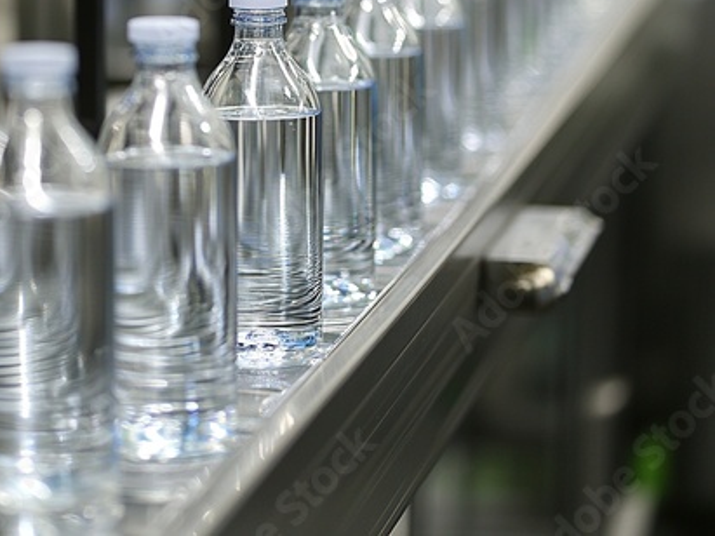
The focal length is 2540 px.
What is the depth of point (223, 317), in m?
1.146
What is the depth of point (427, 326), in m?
1.391
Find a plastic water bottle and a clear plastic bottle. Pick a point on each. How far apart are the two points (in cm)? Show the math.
Plastic water bottle: pixel (173, 256), depth ≈ 111.7 cm
Clear plastic bottle: pixel (37, 308), depth ≈ 105.4 cm
Offset across the image ≈ 5.7 cm
Depth offset = 111.7 - 105.4 = 6.3 cm
Distance = sqrt(offset across the image^2 + depth offset^2) = sqrt(5.7^2 + 6.3^2) = 8.5 cm
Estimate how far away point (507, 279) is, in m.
1.585
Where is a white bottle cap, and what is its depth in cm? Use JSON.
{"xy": [39, 61], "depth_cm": 101.8}
